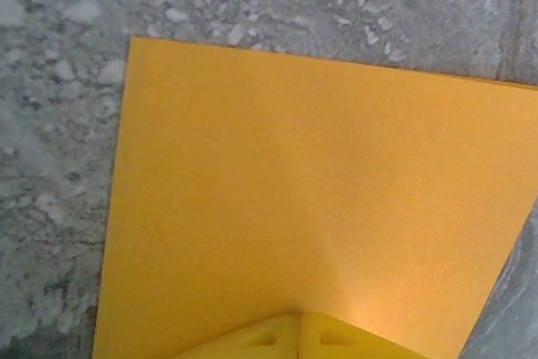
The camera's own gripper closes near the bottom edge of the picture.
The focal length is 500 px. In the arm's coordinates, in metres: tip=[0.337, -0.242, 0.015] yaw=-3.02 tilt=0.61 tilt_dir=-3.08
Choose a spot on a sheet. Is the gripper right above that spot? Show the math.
Sheet: pixel (320, 191)
Where the gripper would land: (290, 338)
Error right in the image ≈ 0.005 m
Error up in the image ≈ 0.032 m
Image right, in the arm's axes = (cos(yaw), sin(yaw)) = (cos(-3.02), sin(-3.02)) = (-0.993, -0.121)
Image up, in the arm's axes = (-sin(yaw), cos(yaw)) = (0.121, -0.993)
Move = error right × image right + error up × image up = 0.005 × (-0.993, -0.121) + 0.032 × (0.121, -0.993) = (-0.001, -0.032) m
Target = tip + move = (0.337, -0.242) + (-0.001, -0.032) = (0.336, -0.274) m
Length of the move = √((-0.001)² + (-0.032)²) = 0.032 m
Lined up (within 0.02 m)? 0.032 ≥ 0.02, so no
